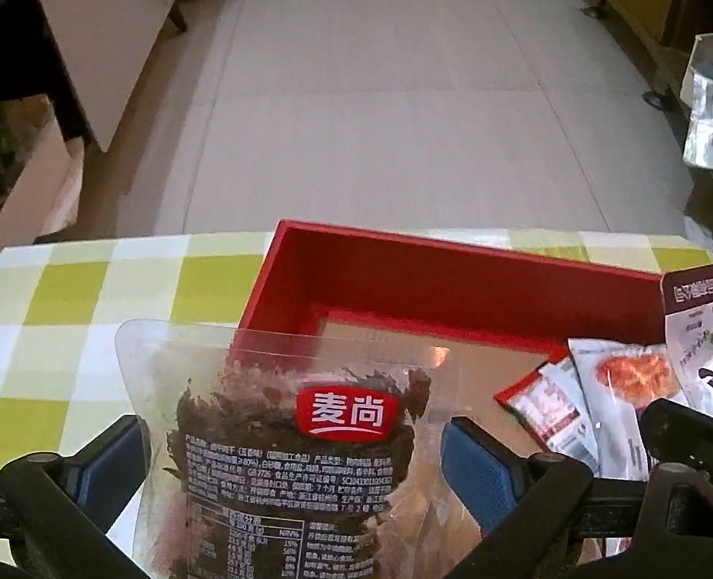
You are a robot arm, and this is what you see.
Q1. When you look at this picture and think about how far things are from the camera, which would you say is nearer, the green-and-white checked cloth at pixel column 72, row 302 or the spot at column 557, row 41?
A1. green-and-white checked cloth at pixel column 72, row 302

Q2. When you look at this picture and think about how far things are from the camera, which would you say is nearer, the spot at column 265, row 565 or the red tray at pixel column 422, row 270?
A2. spot at column 265, row 565

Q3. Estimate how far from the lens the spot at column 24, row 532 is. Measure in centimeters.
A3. 7.1

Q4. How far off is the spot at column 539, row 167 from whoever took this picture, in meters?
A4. 0.827

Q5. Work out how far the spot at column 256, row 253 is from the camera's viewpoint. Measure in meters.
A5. 0.373

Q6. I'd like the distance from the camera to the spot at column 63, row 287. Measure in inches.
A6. 14.1

